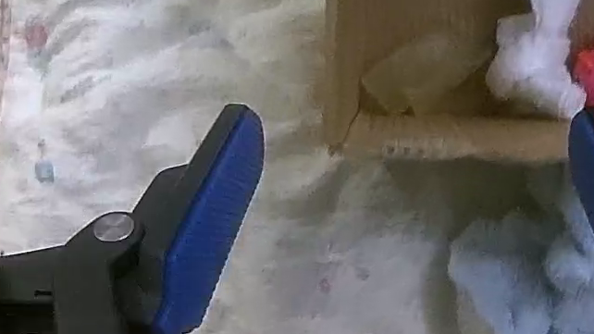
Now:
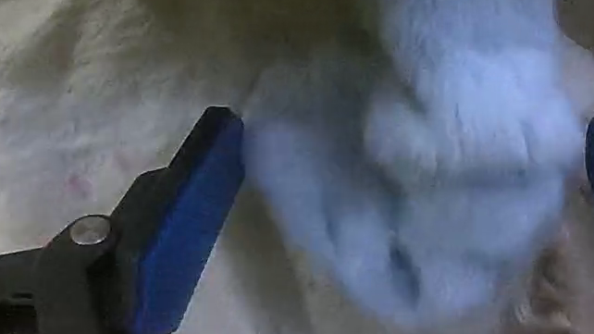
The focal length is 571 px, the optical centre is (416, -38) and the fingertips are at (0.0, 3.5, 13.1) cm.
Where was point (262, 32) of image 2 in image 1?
[465, 199]
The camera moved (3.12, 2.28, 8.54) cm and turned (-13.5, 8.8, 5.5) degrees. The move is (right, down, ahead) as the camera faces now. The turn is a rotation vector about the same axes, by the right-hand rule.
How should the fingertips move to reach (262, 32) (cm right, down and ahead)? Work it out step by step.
In image 1: (465, 199)
Lens distortion: too large to triangulate
Depth ≈ 14.1 cm
Right of the camera = (x - centre x) × depth / focal length = (262 - 416) × 14.1 / 571 = -3.8 cm
Down from the camera = (y - centre y) × depth / focal length = (32 - (-38)) × 14.1 / 571 = 1.7 cm
Offset = (right, down, depth) - fingertips = (-3.8, 1.7, 14.1) - (0.0, 3.5, 13.1) = (-3.8, -1.8, 1.0) cm
Would the fingertips close on that exact spot? maybe
